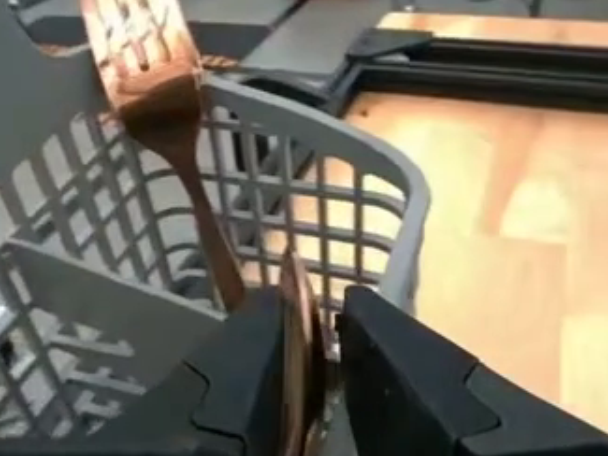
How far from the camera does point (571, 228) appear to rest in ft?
0.957

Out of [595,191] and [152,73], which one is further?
[595,191]

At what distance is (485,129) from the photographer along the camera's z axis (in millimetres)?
360

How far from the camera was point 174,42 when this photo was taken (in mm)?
151

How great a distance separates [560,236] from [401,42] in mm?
226

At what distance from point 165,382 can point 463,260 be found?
0.753ft

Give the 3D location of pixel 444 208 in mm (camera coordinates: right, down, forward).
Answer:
(70, -10, 310)

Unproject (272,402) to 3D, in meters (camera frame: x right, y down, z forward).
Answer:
(-0.004, 0.022, 0.075)

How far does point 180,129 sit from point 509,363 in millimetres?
157

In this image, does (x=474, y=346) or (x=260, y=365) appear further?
(x=474, y=346)

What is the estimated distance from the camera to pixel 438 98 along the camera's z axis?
1.294ft

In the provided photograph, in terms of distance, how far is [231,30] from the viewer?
8.851 feet

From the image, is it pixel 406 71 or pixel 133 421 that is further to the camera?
pixel 406 71

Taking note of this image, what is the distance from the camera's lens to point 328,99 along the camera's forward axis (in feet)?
1.268

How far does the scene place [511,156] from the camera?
33.9cm

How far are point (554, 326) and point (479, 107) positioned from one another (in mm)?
175

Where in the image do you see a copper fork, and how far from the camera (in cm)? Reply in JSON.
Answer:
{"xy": [139, 15], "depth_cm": 15.1}

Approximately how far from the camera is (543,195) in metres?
0.311
